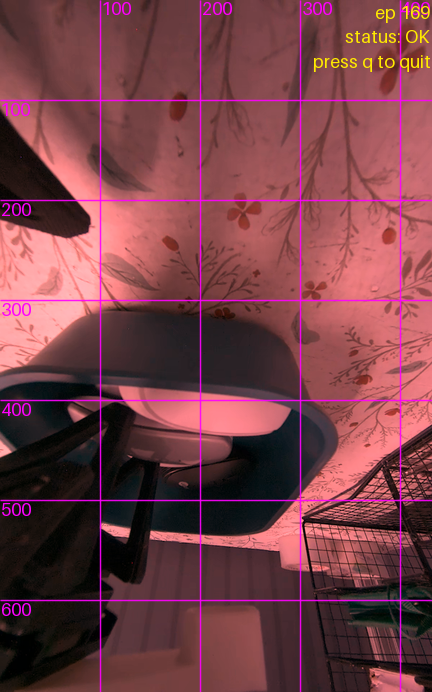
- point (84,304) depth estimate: 0.15 m
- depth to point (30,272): 0.14 m
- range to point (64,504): 0.08 m
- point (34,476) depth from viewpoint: 0.09 m
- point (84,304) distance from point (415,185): 0.17 m
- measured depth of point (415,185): 0.10 m
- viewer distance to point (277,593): 0.59 m
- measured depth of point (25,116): 0.09 m
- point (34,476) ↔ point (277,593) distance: 0.78 m
